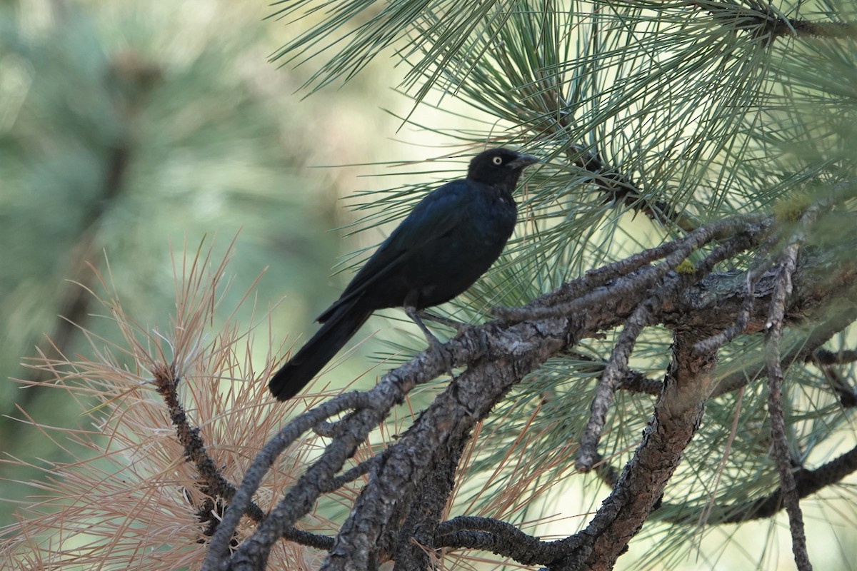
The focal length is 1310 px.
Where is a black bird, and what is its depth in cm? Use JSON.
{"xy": [420, 260], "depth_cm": 80.5}
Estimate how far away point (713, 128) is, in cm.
61.4
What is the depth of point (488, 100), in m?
0.77
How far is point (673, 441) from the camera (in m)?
0.62
